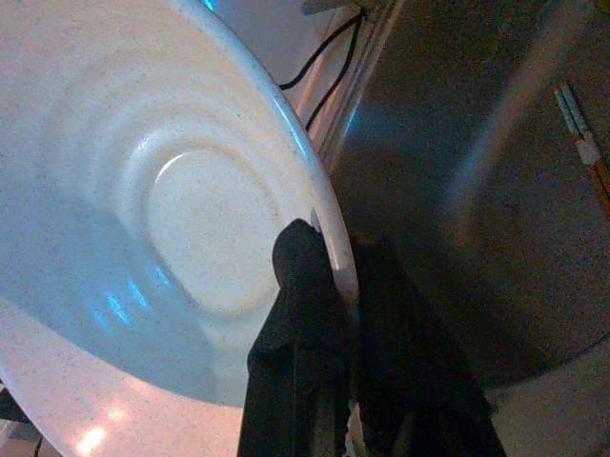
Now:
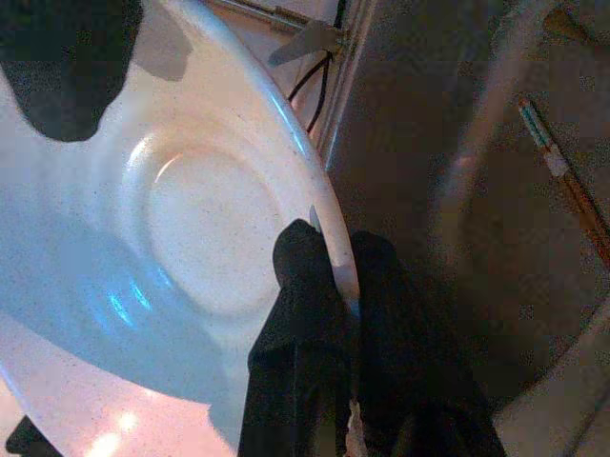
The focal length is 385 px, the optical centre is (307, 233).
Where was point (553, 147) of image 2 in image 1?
[587, 134]
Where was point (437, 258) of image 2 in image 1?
[449, 236]
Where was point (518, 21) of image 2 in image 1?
[567, 1]
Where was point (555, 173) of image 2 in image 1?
[585, 161]
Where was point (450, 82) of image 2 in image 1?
[486, 56]
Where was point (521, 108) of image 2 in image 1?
[558, 90]
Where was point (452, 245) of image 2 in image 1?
[465, 224]
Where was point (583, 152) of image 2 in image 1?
out of view
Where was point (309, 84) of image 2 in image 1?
[337, 42]
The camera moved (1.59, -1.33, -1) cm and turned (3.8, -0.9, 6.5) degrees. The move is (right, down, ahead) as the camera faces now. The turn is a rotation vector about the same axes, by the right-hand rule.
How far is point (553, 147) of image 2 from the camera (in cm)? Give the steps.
Match in image 1: (587, 134)
Lens distortion: small
Corrected for the turn = (587, 134) rotated by (-3.8, 0.9, -6.5) degrees = (580, 129)
Parallax in x = 580 - 553 = 27 px
Pixels from centre = 580 - 307 = 273 px
Depth = (focal length × move right - pixels from centre × move ahead) / parallax = (385 × 1.59 - 273 × (-1)) / 27 = (612.15 - (-273)) / 27 = 885.15 / 27 = 32.8 cm
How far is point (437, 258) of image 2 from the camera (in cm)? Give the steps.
Match in image 1: (449, 236)
Lens distortion: small
Corrected for the turn = (449, 236) rotated by (-3.8, 0.9, -6.5) degrees = (457, 245)
Parallax in x = 457 - 437 = 20 px
Pixels from centre = 457 - 307 = 150 px
Depth = (focal length × move right - pixels from centre × move ahead) / parallax = (385 × 1.59 - 150 × (-1)) / 20 = (612.15 - (-150)) / 20 = 762.15 / 20 = 38.1 cm
